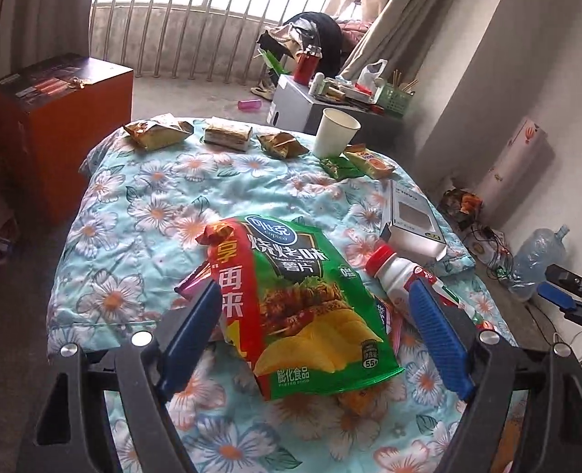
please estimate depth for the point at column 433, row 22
106.0 centimeters.

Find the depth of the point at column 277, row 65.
140.3 centimeters.

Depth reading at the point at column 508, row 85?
116.6 centimeters.

